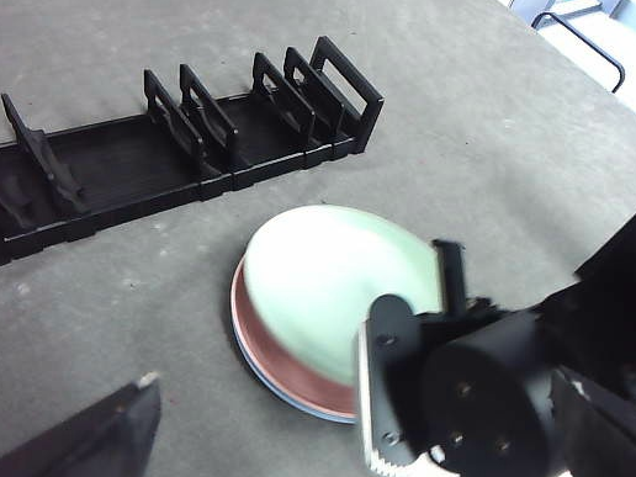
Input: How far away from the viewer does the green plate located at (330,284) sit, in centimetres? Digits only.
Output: 49.7
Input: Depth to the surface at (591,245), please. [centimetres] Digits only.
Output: 67.6
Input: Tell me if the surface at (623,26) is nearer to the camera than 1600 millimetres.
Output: no
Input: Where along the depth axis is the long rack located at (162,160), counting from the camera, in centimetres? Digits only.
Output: 58.0
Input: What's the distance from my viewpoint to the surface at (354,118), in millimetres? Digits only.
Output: 646
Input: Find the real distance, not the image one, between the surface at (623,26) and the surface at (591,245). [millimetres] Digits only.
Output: 3132
